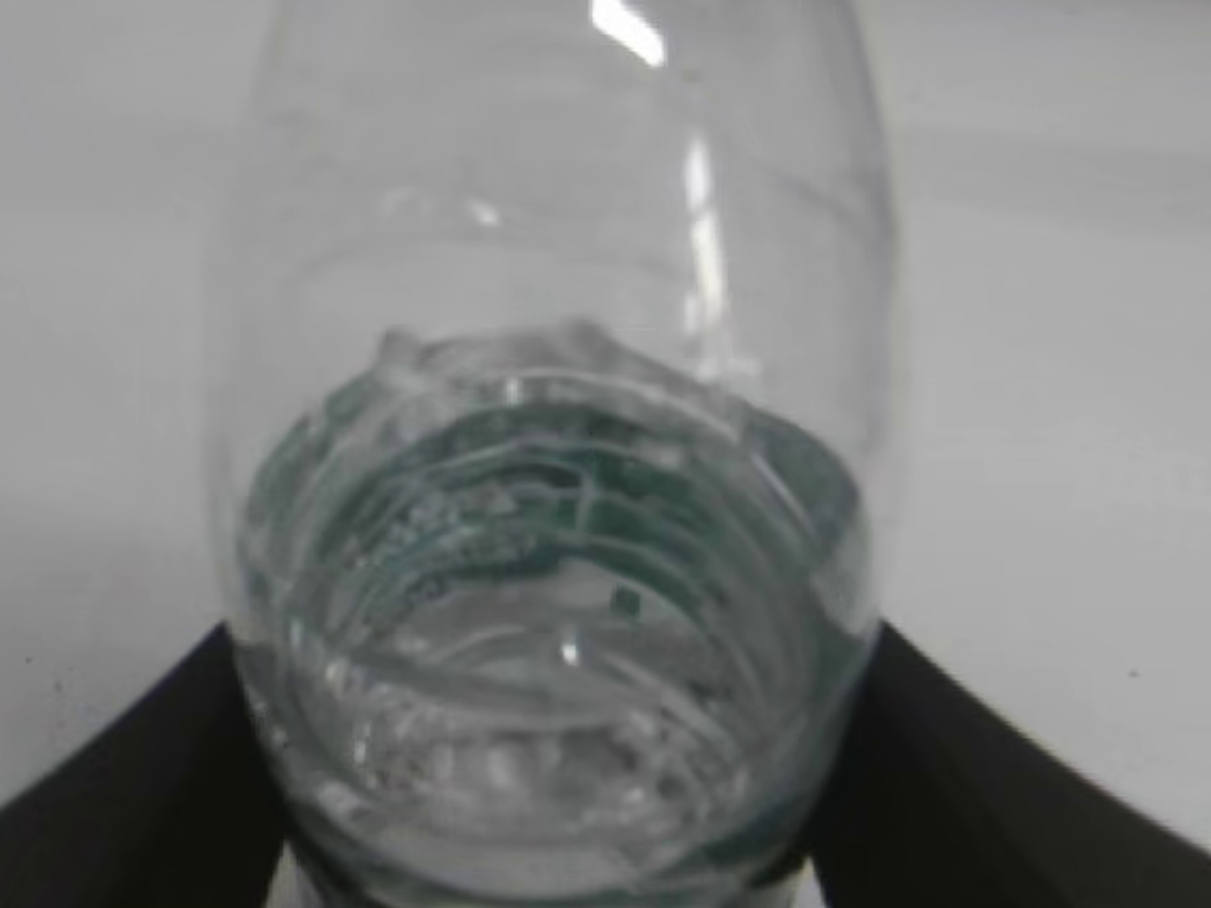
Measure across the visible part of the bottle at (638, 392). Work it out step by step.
Actual size ≈ 17.1 cm
Opposite edges: (211, 392), (892, 392)
Apparent size = 892 - 211 = 681 px
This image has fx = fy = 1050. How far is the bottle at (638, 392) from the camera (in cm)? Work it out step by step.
Distance from the camera = focal length · actual size / apparent size = 1050 · 17.1 / 681 = 26.4 cm
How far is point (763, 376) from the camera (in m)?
0.267
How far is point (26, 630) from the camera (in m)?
0.207
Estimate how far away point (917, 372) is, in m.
0.266
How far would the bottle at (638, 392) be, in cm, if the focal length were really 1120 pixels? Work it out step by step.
Distance from the camera = focal length · actual size / apparent size = 1120 · 17.1 / 681 = 28.1 cm
